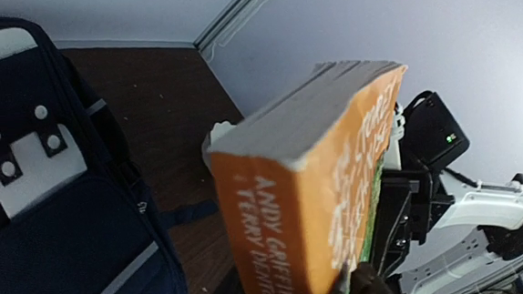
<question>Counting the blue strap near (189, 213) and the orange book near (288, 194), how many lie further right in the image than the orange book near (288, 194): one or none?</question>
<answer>none</answer>
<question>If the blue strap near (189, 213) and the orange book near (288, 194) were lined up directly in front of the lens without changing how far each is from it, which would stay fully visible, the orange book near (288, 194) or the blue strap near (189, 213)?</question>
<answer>the orange book</answer>
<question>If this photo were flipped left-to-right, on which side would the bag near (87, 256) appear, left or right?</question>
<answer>right</answer>
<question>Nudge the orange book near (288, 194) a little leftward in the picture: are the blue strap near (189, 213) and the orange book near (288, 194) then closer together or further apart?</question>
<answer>closer together</answer>
